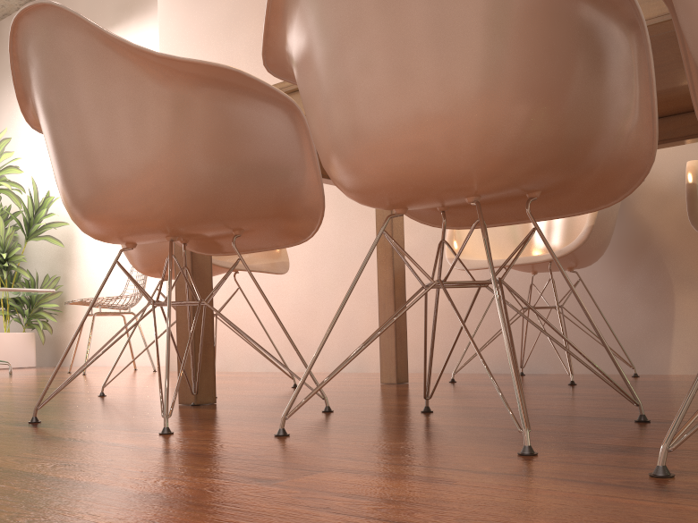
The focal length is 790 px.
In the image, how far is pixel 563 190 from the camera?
5.04ft

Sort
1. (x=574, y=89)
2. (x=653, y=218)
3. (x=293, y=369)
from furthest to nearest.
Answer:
(x=293, y=369)
(x=653, y=218)
(x=574, y=89)

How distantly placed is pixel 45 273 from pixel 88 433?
619 centimetres

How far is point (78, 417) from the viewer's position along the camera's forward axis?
6.14 ft

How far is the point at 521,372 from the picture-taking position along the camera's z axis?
3.27 meters

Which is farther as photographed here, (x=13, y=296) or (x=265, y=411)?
(x=13, y=296)

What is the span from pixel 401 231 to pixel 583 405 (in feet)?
4.16

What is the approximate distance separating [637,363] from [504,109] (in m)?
2.16

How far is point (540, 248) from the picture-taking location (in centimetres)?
322

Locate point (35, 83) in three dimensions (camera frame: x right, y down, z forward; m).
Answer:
(-0.67, -0.38, 1.73)

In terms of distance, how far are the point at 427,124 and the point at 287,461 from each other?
0.56 meters

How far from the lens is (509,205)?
5.35ft

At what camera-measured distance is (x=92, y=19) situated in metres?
6.92

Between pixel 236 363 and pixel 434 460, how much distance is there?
357cm

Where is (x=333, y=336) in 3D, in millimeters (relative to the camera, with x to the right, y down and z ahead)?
(-82, 393, 4097)

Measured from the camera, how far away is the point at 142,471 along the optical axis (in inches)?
41.2

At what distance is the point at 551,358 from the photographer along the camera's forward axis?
10.9 ft

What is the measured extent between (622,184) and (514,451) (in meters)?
0.62

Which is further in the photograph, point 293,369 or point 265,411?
point 293,369

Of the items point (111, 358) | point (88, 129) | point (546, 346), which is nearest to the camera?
point (88, 129)

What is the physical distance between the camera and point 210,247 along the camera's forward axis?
2.12 meters

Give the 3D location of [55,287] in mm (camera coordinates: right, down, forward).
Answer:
(-2604, 230, 6942)

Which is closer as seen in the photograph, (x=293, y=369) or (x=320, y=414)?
(x=320, y=414)
